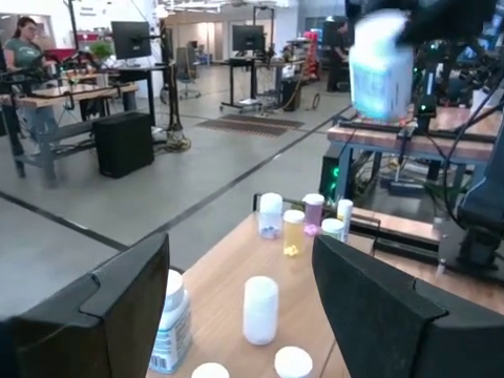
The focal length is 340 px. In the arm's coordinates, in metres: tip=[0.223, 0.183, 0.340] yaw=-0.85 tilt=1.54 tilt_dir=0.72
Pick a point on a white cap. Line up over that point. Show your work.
White cap: pixel (292, 358)
Going straight down, the gripper lands: below the image
Gap right in the image ≈ 0.040 m
Gap up in the image ≈ 0.091 m
Image right, in the arm's axes = (cos(yaw), sin(yaw)) = (cos(-0.85), sin(-0.85)) = (0.660, -0.751)
Image up, in the arm's axes = (-sin(yaw), cos(yaw)) = (0.751, 0.660)
Move = gap right × image right + gap up × image up = 0.040 × (0.660, -0.751) + 0.091 × (0.751, 0.660) = (0.095, 0.030) m
Goal = tip + move = (0.223, 0.183) + (0.095, 0.030) = (0.318, 0.213) m
Length of the move = √(0.095² + 0.030²) = 0.100 m
Lined up before the move (within 0.02 m)? 0.100 ≥ 0.02, so no
